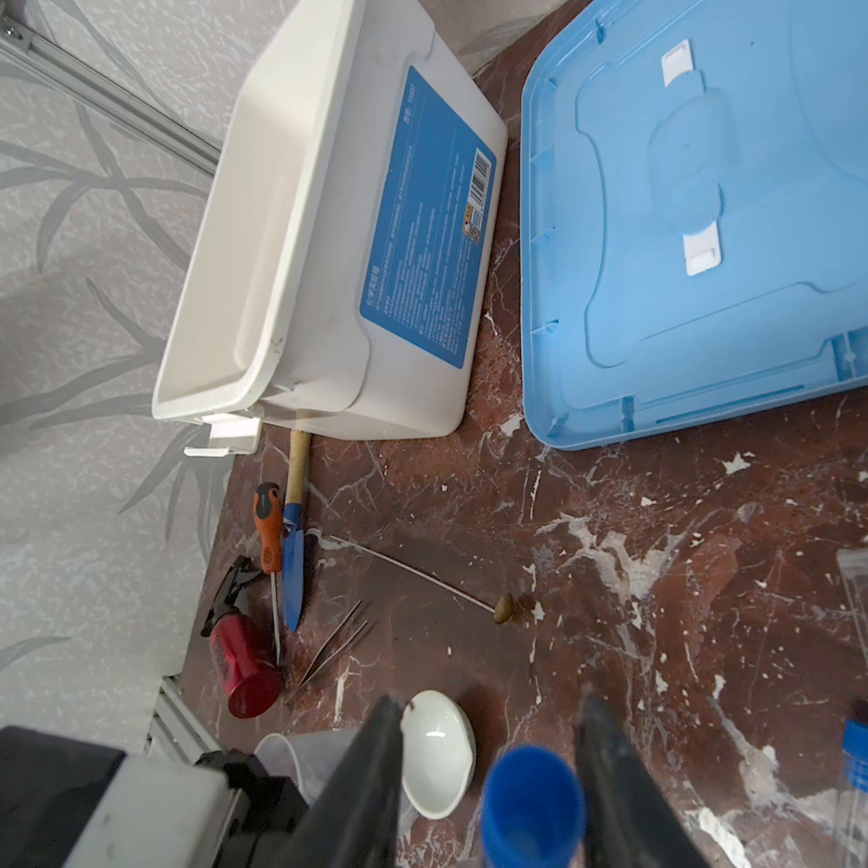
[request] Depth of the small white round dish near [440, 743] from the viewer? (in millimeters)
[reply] Around 322 mm
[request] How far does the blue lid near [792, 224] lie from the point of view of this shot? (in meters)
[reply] Around 0.250 m
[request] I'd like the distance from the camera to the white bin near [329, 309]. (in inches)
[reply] Around 11.6 in
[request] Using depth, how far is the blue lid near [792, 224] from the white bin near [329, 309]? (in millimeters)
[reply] Around 257 mm
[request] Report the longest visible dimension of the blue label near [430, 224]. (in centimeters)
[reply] Around 18.1 cm
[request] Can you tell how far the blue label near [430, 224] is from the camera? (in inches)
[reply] Around 14.3 in
